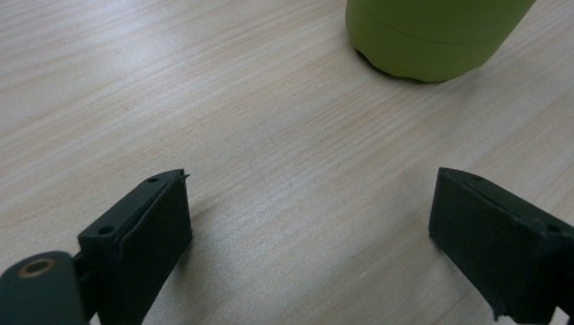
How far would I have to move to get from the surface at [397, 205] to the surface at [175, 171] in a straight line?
About 7.8 cm.

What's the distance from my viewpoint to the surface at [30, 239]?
About 10.0 cm from the camera.

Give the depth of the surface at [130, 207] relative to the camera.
About 6.7 cm.

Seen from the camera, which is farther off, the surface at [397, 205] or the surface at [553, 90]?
That would be the surface at [553, 90].

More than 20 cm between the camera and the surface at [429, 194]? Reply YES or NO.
NO

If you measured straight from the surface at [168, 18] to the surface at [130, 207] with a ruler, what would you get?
Just about 12.8 cm.

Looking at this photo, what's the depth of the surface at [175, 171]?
The surface at [175, 171] sits about 8.5 cm away.

